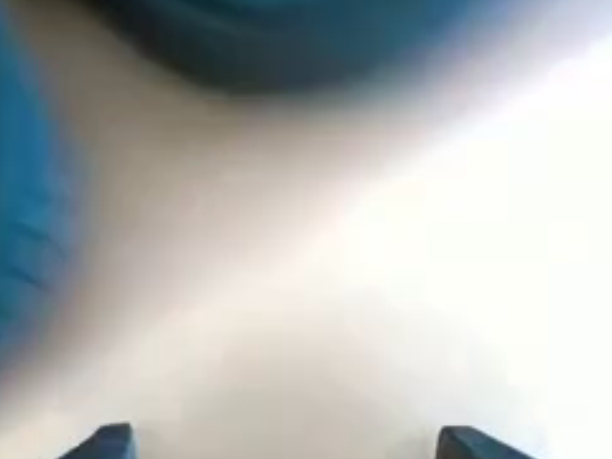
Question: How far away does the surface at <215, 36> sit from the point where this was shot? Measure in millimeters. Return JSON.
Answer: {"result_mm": 117}

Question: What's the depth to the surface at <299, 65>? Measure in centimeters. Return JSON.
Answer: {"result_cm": 12.3}

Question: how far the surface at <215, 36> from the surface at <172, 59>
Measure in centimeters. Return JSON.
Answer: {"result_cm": 1.6}

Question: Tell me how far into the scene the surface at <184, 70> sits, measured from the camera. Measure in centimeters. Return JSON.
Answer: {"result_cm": 13.1}

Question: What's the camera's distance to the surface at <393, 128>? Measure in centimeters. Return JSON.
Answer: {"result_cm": 13.2}

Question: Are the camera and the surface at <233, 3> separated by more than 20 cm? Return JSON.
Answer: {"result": false}

